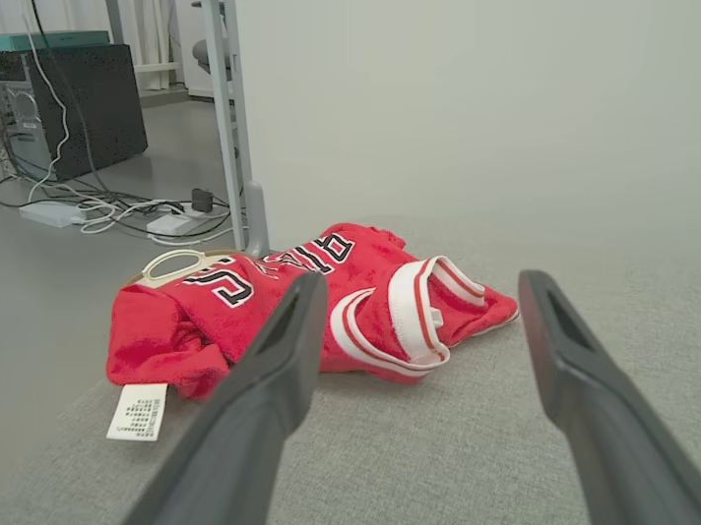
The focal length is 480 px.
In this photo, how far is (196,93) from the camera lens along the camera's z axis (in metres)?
3.737

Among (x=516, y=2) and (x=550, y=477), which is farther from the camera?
(x=516, y=2)

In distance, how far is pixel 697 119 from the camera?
0.667 meters

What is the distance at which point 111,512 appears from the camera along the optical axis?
0.850ft

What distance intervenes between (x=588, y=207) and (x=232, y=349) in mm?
710

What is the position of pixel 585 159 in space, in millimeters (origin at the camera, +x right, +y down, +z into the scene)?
(406, -179, 775)

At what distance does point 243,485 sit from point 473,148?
0.866 metres

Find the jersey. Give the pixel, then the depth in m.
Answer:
(362, 264), 0.389 m

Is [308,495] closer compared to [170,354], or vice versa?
[308,495]

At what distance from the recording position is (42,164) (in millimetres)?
1921

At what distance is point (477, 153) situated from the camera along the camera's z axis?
0.864 m

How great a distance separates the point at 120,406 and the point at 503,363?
0.744 ft

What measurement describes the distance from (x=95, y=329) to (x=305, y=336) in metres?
1.202

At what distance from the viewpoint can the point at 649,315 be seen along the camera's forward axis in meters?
0.348

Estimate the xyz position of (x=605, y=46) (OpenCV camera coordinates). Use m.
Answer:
(0.400, -0.342, 0.690)

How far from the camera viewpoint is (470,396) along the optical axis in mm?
291

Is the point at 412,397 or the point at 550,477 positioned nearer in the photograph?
the point at 550,477

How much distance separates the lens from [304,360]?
8.7 cm
